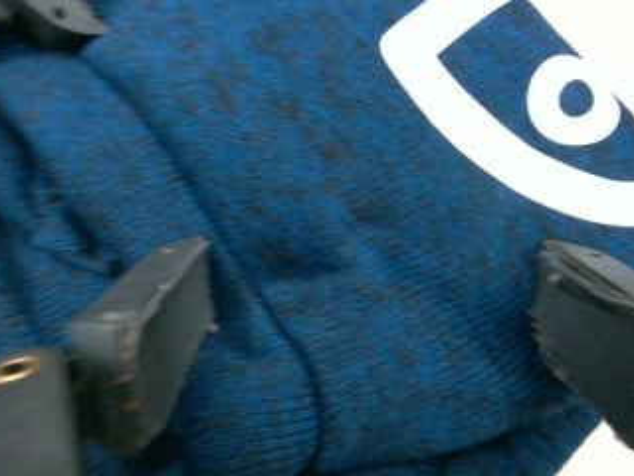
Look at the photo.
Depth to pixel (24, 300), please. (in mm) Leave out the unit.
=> 90
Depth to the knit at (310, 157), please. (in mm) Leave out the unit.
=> 102
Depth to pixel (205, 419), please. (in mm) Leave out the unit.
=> 82
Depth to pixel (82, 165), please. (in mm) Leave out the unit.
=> 98
